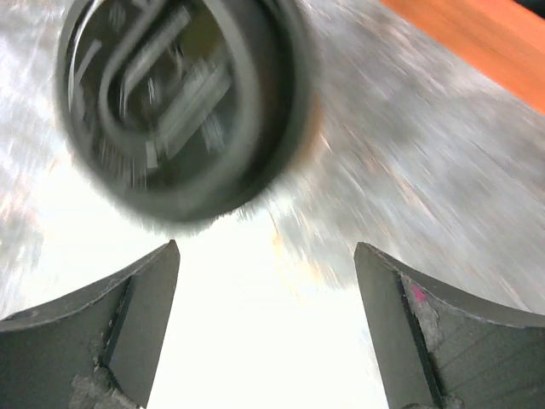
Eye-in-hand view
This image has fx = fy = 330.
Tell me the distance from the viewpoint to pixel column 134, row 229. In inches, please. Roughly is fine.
Estimated at 9 inches.
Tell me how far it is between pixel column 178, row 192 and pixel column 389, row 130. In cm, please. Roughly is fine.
About 12 centimeters, straight-line.
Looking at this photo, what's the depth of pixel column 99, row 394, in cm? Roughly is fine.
I'd say 8 centimeters.
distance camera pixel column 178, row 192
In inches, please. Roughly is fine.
I'd estimate 4 inches.
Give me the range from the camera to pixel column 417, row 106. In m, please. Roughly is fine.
The camera is 0.16 meters from pixel column 417, row 106.
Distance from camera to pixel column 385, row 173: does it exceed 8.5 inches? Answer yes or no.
no
